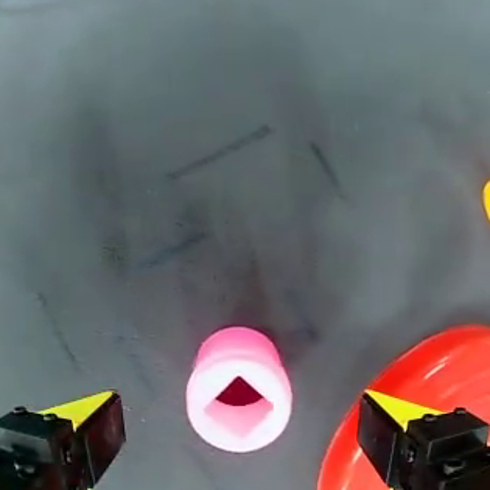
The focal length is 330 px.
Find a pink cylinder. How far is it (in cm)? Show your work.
Pixel: (255, 420)
Endpoints: (187, 389), (290, 389)
Span in pixels = 290 - 187 = 103 px
Real span ≈ 3.3 cm
Depth = focal length * real span / span in pixels = 330 * 3.3 / 103 = 10.6 cm
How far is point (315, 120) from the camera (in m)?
0.150
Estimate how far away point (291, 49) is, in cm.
14.9
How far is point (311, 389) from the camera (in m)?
0.151
